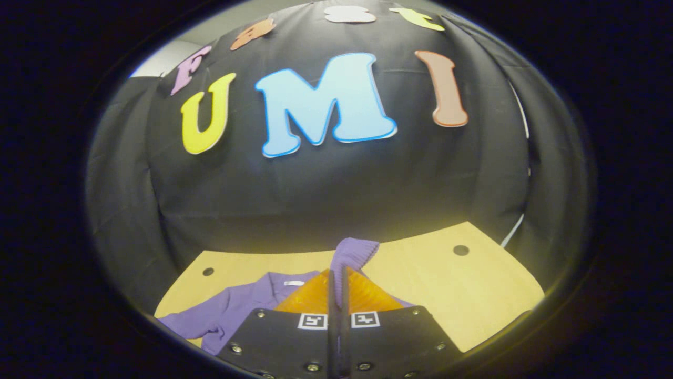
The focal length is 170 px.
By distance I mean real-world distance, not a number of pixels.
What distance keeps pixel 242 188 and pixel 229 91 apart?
39.1 centimetres

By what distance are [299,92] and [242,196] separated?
1.274ft

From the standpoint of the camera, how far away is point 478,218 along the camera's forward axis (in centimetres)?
47.1

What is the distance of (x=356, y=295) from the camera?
0.298ft

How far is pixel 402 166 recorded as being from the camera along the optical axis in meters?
0.419

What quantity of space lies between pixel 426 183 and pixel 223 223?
0.704 meters

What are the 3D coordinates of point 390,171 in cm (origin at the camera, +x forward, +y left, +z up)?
(42.3, -13.9, 6.5)

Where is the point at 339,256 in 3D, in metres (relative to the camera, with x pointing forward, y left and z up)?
(0.159, -0.002, -0.072)

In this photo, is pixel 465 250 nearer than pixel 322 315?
No

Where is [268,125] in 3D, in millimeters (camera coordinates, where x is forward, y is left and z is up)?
(407, 190, 215)

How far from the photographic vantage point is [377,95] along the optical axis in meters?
0.337

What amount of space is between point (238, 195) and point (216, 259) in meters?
0.344

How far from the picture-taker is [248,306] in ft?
0.962

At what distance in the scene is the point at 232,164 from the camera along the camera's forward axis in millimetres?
452

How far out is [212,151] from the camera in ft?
1.455

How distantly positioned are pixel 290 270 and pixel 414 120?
23.29 inches

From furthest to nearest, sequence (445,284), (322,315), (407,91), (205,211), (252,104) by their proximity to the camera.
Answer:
(205,211)
(252,104)
(407,91)
(445,284)
(322,315)

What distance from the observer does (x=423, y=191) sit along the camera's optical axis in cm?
45.2

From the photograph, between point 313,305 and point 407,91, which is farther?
point 407,91

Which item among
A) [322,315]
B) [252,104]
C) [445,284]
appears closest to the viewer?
[322,315]

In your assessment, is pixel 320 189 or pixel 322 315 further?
pixel 320 189

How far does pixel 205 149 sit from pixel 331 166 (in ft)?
1.509

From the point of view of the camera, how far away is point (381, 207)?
0.465m
